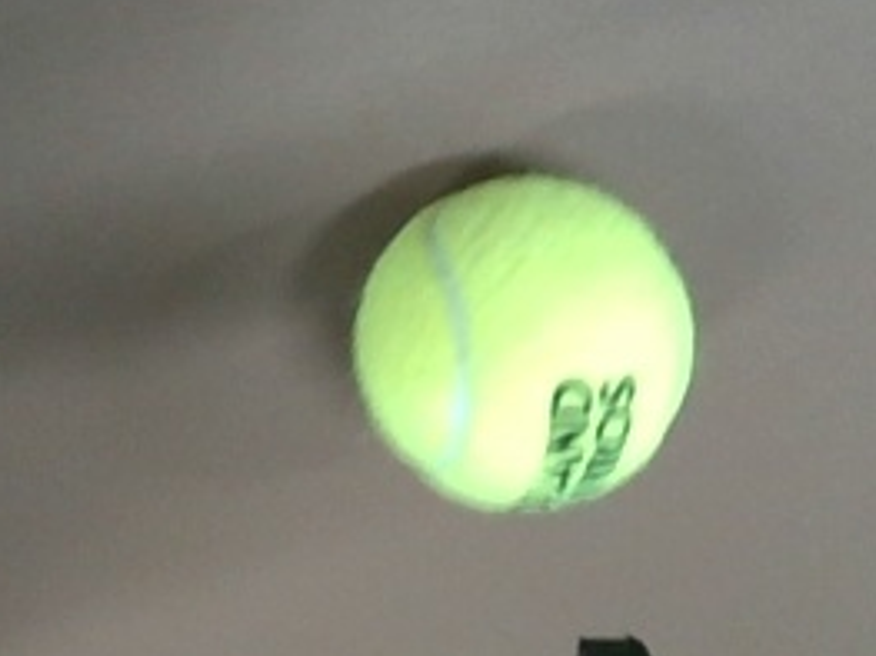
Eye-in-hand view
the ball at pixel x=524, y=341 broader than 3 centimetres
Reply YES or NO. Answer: YES
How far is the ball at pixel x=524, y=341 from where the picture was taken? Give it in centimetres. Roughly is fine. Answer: roughly 24 centimetres
